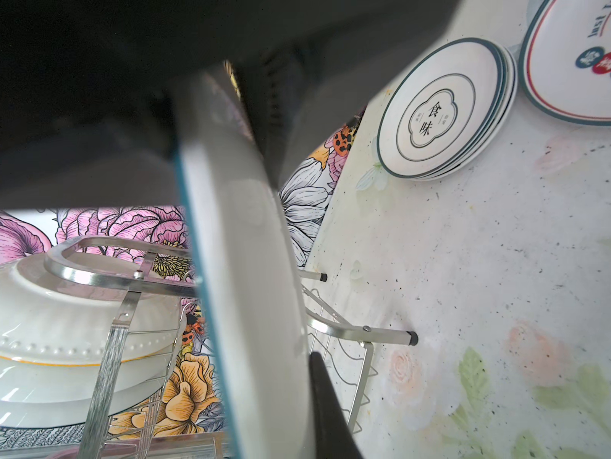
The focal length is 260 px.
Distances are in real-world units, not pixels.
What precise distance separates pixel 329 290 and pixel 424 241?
0.224 meters

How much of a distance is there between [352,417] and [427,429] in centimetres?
11.3

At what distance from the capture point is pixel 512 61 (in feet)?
0.947

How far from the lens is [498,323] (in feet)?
0.882

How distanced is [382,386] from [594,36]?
42.8 centimetres

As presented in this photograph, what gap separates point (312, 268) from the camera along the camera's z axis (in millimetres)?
604

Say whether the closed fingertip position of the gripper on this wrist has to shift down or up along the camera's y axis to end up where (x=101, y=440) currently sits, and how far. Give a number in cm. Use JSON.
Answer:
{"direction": "down", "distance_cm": 10.1}

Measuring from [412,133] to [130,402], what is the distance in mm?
458

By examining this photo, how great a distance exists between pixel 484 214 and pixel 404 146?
0.152 metres

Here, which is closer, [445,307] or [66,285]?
[66,285]

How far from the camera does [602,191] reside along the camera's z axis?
0.739ft

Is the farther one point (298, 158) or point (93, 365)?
point (93, 365)

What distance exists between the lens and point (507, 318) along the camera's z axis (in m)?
0.263

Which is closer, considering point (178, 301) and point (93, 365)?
point (93, 365)

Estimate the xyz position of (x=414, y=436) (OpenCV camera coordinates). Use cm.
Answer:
(12.9, 22.9, 31.7)

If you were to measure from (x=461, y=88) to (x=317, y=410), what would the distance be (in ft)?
1.303

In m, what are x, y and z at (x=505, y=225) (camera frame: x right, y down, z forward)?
(0.213, -0.004, 0.282)

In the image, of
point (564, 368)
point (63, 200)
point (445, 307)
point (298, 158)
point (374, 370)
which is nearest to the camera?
point (63, 200)

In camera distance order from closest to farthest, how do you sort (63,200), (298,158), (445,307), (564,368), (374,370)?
1. (63,200)
2. (298,158)
3. (564,368)
4. (445,307)
5. (374,370)

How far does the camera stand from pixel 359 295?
1.477 ft

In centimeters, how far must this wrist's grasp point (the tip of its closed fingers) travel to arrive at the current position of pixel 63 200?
8.4

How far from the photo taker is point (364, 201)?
0.494 metres

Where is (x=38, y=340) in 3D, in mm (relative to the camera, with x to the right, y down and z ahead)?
(-206, 80, 196)

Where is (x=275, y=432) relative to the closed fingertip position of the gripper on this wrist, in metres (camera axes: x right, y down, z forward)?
(-0.002, -0.013, -0.047)

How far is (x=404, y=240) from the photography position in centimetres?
39.2

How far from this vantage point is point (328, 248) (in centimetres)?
56.6

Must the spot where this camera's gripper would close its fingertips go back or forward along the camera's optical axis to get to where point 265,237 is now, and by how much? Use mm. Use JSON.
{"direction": "back", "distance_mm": 38}
